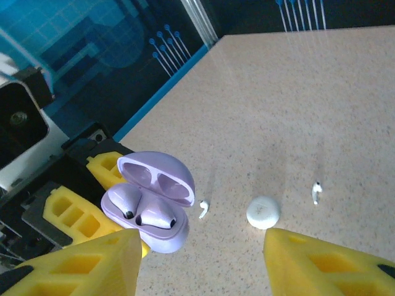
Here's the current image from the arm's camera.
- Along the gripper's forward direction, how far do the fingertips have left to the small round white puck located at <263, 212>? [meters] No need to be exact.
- 0.21 meters
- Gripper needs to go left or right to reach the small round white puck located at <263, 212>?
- right
